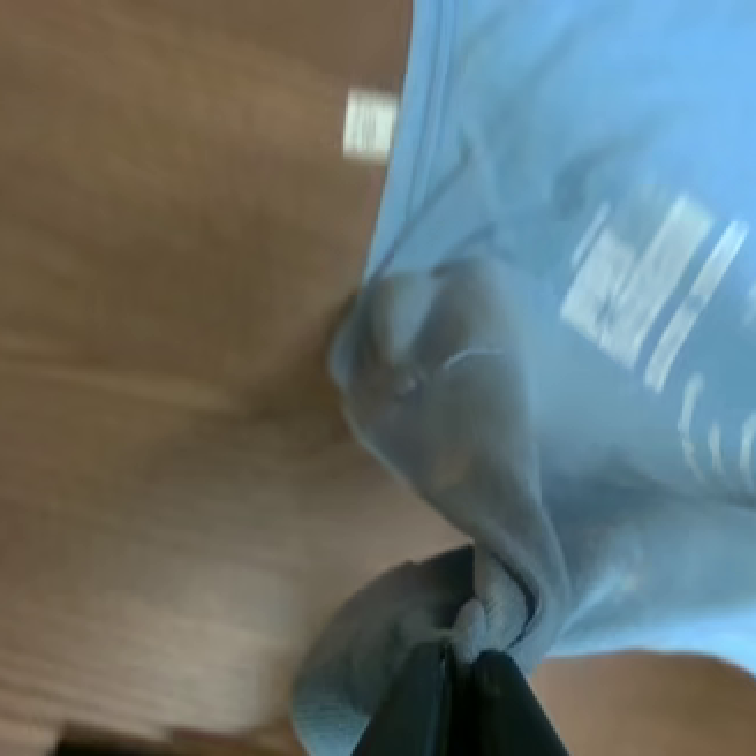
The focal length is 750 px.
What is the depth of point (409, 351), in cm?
36.9
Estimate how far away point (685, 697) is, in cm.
43.9
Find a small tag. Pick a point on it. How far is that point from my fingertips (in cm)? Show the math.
Where the fingertips would meet: at (464, 681), depth ≈ 9.5 cm
Small tag: at (367, 104), depth ≈ 36.1 cm
Forward = object depth - fingertip depth = 36.1 - 9.5 = 26.6 cm
Right of the fingertips ≈ -4.9 cm
Down from the fingertips ≈ -18.4 cm
Straight-line distance = √(forward² + right² + down²) = √(26.6² + (-4.9)² + (-18.4)²) = 32.7 cm
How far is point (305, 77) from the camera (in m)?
0.36
